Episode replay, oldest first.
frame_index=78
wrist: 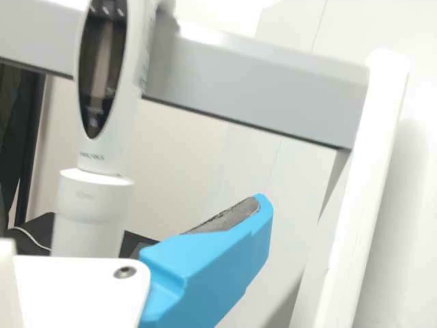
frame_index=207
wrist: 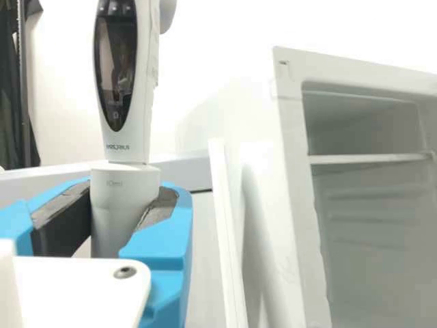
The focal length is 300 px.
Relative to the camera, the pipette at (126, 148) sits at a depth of 11.5 centimetres.
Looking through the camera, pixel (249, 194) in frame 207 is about 36.3 centimetres away.
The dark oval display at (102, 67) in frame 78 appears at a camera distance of 14.4 centimetres.
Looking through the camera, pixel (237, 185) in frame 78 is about 39.2 centimetres away.
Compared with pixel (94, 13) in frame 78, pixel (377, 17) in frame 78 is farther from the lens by 9.4 centimetres.
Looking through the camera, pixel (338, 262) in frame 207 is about 61.8 centimetres away.
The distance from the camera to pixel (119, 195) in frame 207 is 11.2 centimetres.
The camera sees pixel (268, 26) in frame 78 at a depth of 40.1 centimetres.
